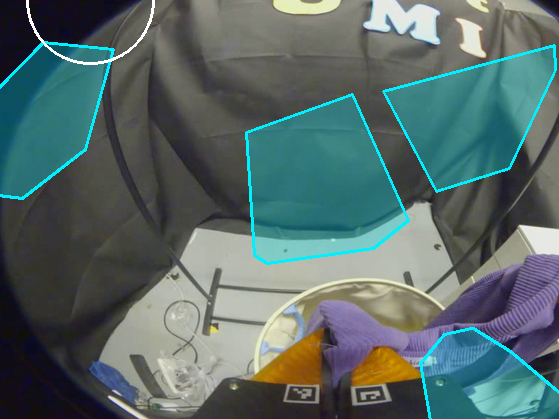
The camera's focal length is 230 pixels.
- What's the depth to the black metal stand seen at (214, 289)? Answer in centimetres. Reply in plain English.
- Along the camera's viewing axis, the black metal stand seen at (214, 289) is 96.4 cm out.
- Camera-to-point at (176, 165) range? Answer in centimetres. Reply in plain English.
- The distance between the lens and the point at (176, 165) is 98.4 cm.
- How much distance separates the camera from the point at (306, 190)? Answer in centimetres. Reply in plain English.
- The estimated depth of the point at (306, 190) from the camera is 106.3 cm.
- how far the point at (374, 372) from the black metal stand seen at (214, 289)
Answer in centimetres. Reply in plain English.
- A straight line from the point at (374, 372) to the black metal stand seen at (214, 289) would be 100.6 cm long.
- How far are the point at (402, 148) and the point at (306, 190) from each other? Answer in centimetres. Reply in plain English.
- A string stretched from the point at (402, 148) to the point at (306, 190) would measure 51.2 cm.
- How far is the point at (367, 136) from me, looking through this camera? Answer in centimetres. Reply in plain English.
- From the lens, the point at (367, 136) is about 87.1 cm away.
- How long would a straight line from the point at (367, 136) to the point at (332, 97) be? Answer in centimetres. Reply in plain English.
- The distance from the point at (367, 136) to the point at (332, 97) is 25.2 cm.
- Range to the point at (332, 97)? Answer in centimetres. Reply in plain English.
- Looking through the camera, the point at (332, 97) is about 77.1 cm away.
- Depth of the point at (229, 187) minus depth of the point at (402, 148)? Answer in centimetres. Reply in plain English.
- Along the optical axis, the point at (229, 187) lies beyond the point at (402, 148) by 18.7 cm.
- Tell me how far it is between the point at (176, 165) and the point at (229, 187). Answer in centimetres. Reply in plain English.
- The distance of the point at (176, 165) from the point at (229, 187) is about 29.5 cm.
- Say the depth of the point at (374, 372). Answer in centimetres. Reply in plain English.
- Relative to the camera, the point at (374, 372) sits at a depth of 7.9 cm.
